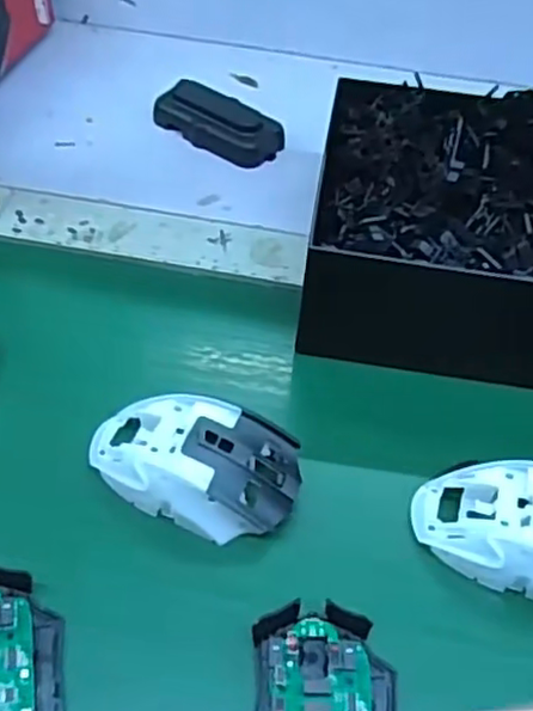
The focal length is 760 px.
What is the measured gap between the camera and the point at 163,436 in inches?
15.72

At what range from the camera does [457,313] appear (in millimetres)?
452

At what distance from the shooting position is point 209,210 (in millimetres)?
563

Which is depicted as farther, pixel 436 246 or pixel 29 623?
pixel 436 246

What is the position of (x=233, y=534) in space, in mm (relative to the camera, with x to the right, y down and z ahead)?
(-17, 94, 393)

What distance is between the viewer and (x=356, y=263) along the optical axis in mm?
434

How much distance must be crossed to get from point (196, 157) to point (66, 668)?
0.40m

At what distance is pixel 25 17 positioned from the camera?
0.66m

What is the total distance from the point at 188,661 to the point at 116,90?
0.49 m

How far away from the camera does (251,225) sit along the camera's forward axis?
1.825 feet

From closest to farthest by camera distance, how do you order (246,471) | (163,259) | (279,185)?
(246,471), (163,259), (279,185)

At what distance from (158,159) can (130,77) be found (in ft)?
0.39

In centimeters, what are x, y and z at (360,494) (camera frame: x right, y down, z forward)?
(5.1, 7.6, 41.1)

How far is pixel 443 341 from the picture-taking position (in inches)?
18.11

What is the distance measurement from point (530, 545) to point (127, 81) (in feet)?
1.67

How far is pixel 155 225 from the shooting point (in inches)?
21.64

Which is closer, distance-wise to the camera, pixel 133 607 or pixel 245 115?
pixel 133 607

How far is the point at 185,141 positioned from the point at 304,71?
0.500 ft

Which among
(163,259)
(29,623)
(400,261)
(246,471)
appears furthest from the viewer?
(163,259)

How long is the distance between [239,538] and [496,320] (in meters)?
0.20

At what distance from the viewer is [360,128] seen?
51.7cm

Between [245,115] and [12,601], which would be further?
[245,115]

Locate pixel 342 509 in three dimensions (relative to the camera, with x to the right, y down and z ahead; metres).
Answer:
(0.041, 0.083, 0.406)
